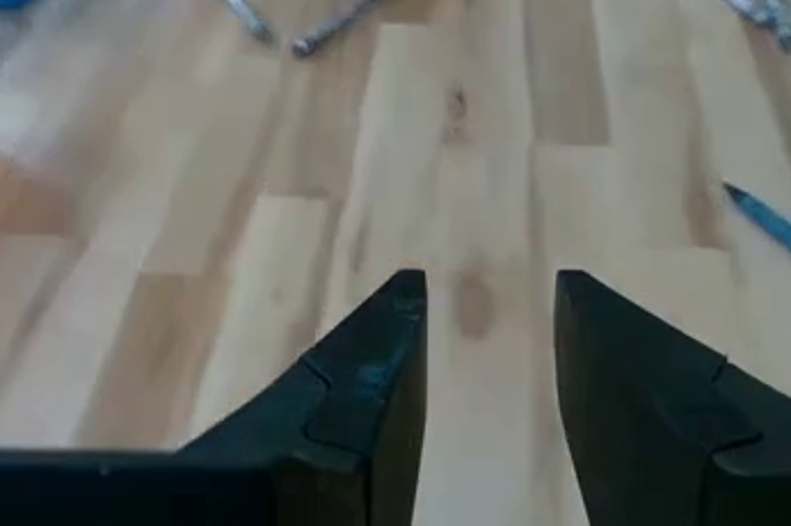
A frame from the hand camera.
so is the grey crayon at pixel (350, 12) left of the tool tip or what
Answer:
yes
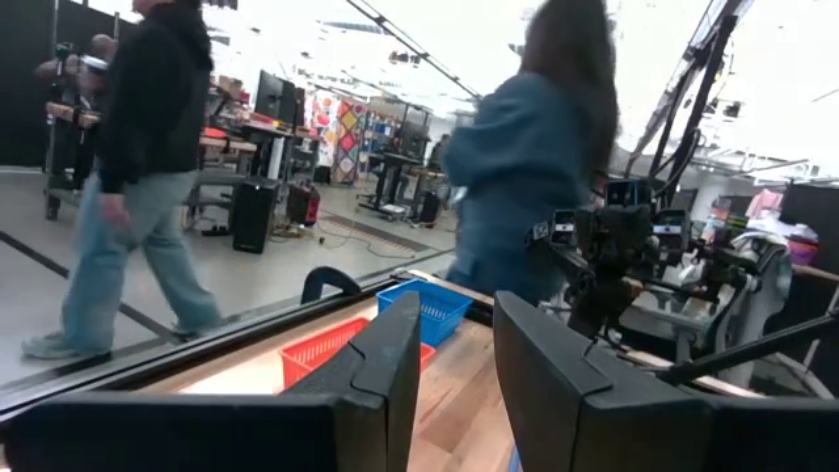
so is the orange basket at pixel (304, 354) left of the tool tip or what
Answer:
yes
